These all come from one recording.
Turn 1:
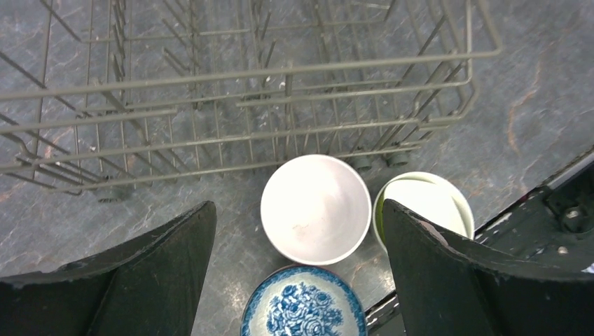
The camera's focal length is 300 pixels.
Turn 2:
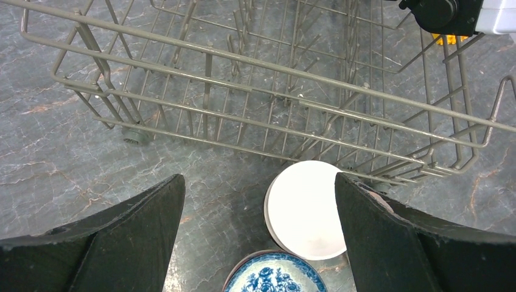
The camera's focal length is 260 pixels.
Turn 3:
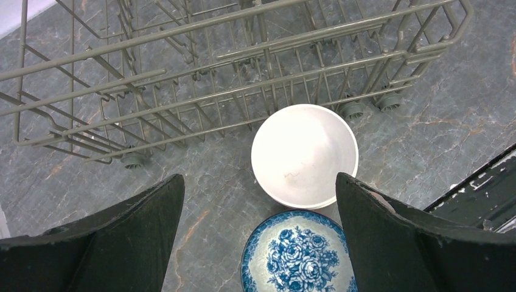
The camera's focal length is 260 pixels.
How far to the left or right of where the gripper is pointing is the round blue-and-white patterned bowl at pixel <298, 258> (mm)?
44 right
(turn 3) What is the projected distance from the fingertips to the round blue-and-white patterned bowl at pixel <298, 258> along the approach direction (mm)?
12
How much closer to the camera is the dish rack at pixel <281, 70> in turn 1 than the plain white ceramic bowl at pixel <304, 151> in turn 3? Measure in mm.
121
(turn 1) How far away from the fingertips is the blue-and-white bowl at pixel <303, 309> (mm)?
223
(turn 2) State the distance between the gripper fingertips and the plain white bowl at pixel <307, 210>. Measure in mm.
167
